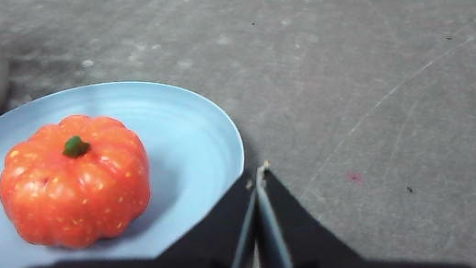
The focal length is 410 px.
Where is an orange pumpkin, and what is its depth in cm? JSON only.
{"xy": [75, 185], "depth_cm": 21.9}
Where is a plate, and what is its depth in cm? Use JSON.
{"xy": [192, 144], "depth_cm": 32.0}
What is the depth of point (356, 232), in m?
0.257
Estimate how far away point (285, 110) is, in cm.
36.1
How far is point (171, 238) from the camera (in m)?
0.252
